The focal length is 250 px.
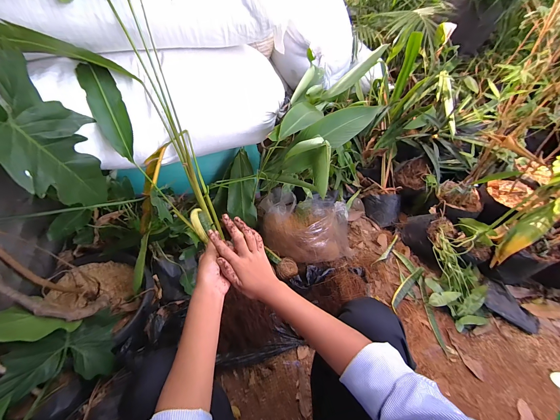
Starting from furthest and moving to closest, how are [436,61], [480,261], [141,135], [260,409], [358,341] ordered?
[436,61]
[480,261]
[260,409]
[141,135]
[358,341]

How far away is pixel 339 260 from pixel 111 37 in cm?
98.6

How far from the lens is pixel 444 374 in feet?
2.67

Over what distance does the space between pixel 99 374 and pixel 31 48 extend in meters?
0.78

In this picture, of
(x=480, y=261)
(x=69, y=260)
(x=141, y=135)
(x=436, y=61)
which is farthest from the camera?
(x=436, y=61)

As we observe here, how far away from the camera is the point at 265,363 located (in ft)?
2.63

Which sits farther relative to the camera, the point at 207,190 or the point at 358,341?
the point at 207,190

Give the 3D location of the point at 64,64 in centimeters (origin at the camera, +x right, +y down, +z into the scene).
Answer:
(-48.5, -32.7, 55.9)

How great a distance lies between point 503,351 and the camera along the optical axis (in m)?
0.86

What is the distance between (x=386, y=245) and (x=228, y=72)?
0.90m

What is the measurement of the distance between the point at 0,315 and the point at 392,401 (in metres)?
0.79

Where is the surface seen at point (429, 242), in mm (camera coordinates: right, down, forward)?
(577, 127, 956)

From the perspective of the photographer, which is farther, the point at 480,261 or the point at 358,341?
the point at 480,261

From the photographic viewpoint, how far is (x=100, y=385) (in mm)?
660

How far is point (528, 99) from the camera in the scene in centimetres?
68.8

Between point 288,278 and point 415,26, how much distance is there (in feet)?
4.07

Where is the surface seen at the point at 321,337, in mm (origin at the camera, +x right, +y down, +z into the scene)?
(69, 208, 405)

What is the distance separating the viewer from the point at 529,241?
87.5 cm

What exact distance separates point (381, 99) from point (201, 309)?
1.34 metres

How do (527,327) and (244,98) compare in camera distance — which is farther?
(527,327)

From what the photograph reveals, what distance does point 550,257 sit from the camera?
2.934 ft

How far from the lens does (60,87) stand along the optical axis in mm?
521

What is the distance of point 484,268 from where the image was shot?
1.00 meters
